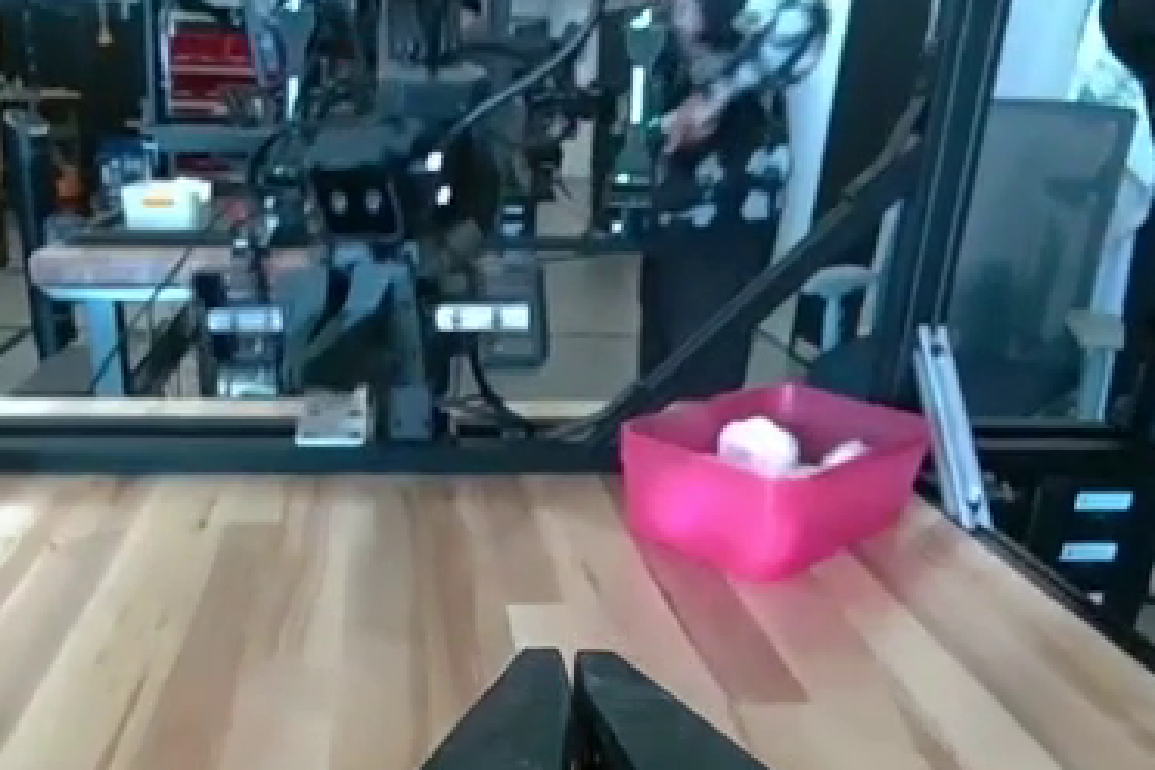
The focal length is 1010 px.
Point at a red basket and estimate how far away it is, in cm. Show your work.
Position in the image: (759, 523)
Opposite edges: (625, 482), (911, 482)
Apparent size = 911 - 625 = 286 px
Real size ≈ 17.2 cm
Depth = focal length × real size / apparent size = 1010 × 17.2 / 286 = 60.7 cm
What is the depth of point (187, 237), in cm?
175.1
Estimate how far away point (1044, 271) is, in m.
2.661
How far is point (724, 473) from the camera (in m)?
0.561
